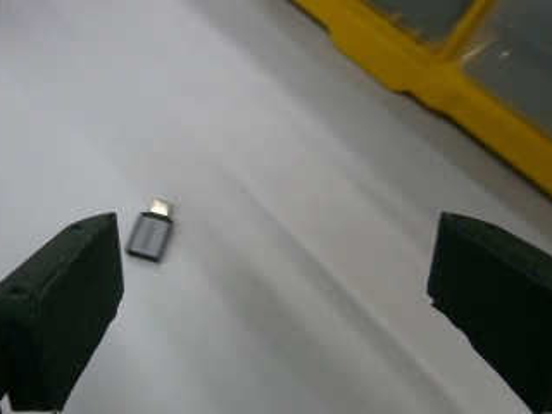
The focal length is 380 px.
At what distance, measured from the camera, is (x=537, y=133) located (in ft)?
0.638

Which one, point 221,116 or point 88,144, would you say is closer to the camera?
point 88,144

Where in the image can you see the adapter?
(149,233)

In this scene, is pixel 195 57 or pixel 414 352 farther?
pixel 195 57

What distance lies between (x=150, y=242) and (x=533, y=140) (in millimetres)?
187

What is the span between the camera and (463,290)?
88 millimetres

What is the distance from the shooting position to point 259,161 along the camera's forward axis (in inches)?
7.23

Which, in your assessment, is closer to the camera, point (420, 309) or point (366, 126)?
point (420, 309)

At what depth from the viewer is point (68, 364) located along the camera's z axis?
0.065 metres

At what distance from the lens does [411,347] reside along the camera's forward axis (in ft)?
0.504

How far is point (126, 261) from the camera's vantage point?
0.146 metres

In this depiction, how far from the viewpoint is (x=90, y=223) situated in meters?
0.082

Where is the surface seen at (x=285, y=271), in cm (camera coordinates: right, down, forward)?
(0.4, 2.7, 15.8)

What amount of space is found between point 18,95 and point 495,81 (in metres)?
0.238

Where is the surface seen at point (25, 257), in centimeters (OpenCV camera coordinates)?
(-9.8, 2.0, 13.7)

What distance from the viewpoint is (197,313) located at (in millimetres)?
142

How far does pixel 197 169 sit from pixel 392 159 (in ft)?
0.331

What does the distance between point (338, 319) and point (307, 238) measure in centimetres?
3.6
